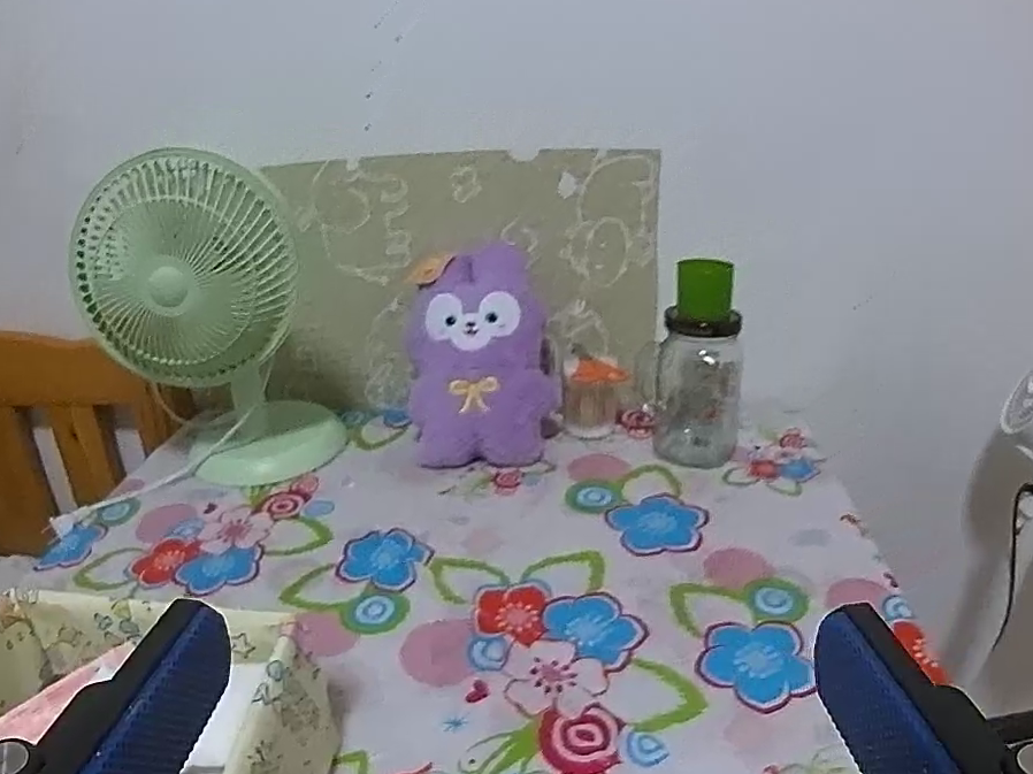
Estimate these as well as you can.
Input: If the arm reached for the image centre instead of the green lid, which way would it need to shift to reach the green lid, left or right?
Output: Right
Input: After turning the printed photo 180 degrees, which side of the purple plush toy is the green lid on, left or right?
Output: Left
